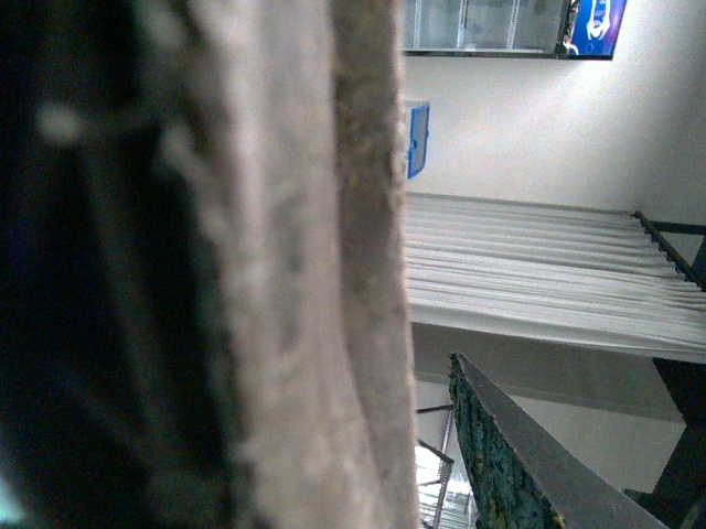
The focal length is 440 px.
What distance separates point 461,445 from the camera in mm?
93

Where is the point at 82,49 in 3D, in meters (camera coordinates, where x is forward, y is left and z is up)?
(0.055, 0.034, 0.028)

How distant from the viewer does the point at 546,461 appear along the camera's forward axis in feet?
0.226

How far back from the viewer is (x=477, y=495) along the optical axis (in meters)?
0.086

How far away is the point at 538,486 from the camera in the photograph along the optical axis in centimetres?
6.4

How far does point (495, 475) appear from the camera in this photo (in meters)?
0.077

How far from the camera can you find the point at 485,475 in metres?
0.081

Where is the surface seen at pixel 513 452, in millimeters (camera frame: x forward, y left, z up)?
(70, -26, -29)

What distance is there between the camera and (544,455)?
0.229 feet

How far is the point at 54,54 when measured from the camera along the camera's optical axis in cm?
5.4

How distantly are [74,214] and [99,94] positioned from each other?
1.6cm

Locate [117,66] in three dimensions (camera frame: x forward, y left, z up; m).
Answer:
(0.056, 0.030, 0.026)

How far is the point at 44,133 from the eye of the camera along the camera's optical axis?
55 mm
